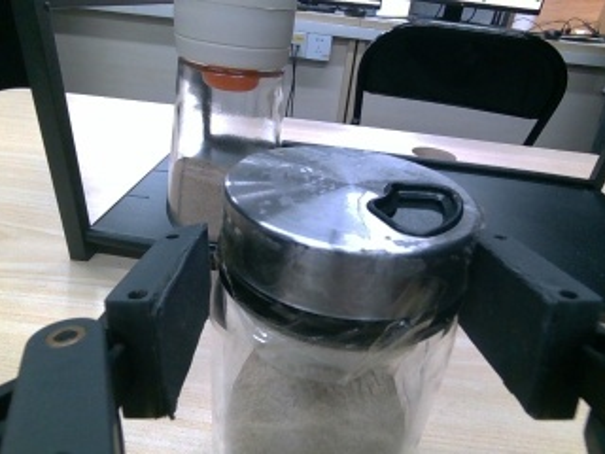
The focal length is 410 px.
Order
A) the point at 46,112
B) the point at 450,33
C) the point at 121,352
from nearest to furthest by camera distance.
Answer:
the point at 121,352, the point at 46,112, the point at 450,33

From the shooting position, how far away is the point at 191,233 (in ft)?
0.316

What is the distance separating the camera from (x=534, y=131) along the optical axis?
43.01 inches

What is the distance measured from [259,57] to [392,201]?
17.5 centimetres

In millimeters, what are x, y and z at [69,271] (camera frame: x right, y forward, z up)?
(-165, 287, -31)

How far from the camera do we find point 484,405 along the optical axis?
8.50 inches

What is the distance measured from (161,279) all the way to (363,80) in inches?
43.11

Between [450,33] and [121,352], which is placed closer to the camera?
[121,352]

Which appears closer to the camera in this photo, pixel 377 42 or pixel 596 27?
pixel 377 42

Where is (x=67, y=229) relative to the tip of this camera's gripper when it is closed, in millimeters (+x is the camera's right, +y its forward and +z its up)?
(-170, 168, 5)

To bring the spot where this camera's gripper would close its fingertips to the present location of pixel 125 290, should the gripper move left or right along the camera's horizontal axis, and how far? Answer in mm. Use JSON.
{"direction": "left", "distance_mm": 37}

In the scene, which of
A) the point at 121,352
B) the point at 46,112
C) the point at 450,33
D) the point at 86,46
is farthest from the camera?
the point at 86,46

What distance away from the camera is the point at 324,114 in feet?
5.659

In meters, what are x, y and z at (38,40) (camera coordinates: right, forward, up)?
(-0.140, 0.215, 0.099)

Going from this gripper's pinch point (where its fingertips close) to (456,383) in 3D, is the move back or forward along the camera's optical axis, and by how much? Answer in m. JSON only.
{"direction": "forward", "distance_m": 0.114}

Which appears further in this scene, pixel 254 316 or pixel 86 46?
pixel 86 46

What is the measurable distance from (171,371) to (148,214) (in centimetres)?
28.3

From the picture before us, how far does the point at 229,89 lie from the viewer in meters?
0.241

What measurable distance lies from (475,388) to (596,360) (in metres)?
0.178

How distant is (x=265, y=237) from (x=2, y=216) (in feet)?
1.171

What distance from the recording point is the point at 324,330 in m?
0.078

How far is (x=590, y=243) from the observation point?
0.370 m

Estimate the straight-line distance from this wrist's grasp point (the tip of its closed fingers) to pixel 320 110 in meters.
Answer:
1.679

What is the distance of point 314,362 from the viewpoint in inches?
3.26

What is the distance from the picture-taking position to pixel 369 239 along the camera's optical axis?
0.076 meters

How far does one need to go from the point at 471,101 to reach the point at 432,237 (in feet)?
3.592

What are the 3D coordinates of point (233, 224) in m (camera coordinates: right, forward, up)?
(-0.014, 0.083, 0.001)
